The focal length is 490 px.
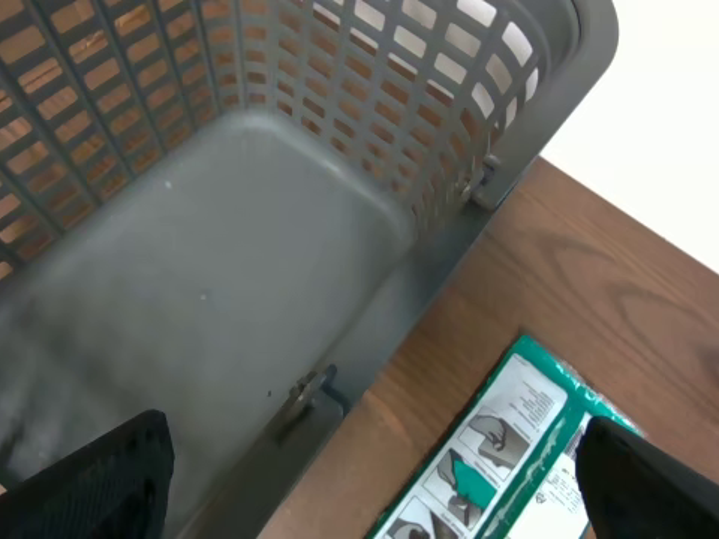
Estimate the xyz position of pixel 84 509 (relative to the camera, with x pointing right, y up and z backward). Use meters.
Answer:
(-0.039, -0.034, -0.070)

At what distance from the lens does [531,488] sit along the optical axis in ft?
1.29

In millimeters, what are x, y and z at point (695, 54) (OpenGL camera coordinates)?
(277, 177, -386)

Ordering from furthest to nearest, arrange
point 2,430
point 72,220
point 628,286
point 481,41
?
point 628,286
point 72,220
point 2,430
point 481,41

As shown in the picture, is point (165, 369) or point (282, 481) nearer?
point (282, 481)

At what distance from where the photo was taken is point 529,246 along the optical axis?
50.3 cm

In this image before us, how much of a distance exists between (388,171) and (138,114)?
215 millimetres

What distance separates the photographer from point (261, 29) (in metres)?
0.40

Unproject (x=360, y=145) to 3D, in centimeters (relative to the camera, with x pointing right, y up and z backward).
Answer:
(0.1, 11.5, -45.4)

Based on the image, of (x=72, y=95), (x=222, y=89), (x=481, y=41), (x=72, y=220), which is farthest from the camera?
(x=222, y=89)

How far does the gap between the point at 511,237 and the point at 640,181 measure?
0.495ft

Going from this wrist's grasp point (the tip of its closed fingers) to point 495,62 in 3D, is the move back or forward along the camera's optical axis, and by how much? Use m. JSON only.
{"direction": "forward", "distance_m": 0.201}

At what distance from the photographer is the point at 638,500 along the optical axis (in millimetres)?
73

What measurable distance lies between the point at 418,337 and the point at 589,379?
16.8 cm

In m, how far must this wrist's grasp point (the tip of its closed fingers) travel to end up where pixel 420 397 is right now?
0.34

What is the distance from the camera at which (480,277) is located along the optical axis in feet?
1.58

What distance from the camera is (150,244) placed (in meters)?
0.44

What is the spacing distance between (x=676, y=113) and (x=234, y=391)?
461 mm

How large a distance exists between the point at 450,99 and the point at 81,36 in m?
0.24

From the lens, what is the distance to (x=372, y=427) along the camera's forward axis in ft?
1.34

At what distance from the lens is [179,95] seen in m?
0.42

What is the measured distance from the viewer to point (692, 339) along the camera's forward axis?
1.581 feet

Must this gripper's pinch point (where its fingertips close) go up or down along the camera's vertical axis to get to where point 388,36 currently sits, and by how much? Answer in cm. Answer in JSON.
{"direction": "up", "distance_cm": 19.4}

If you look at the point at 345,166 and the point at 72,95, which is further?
the point at 345,166

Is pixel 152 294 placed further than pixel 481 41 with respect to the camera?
Yes

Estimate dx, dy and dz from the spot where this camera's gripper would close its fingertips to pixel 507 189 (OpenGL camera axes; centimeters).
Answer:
(5.5, 6.5, -9.2)

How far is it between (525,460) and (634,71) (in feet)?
1.17
